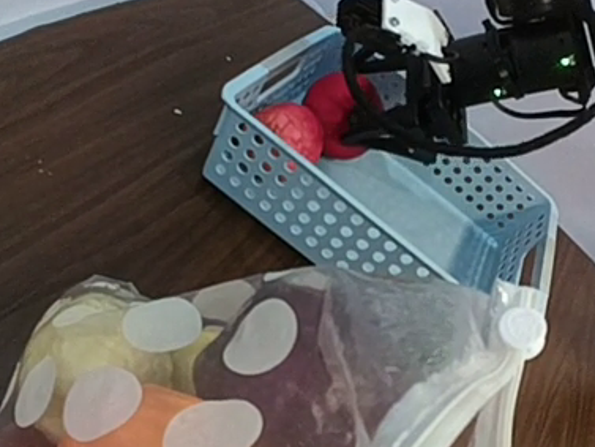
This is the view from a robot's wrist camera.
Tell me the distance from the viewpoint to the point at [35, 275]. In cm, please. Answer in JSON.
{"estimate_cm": 31.3}
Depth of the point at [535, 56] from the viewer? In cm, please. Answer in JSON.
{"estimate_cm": 34.4}
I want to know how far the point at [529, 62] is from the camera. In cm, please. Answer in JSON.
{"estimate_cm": 34.8}
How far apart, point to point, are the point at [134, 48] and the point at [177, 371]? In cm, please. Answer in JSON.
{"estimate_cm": 40.0}
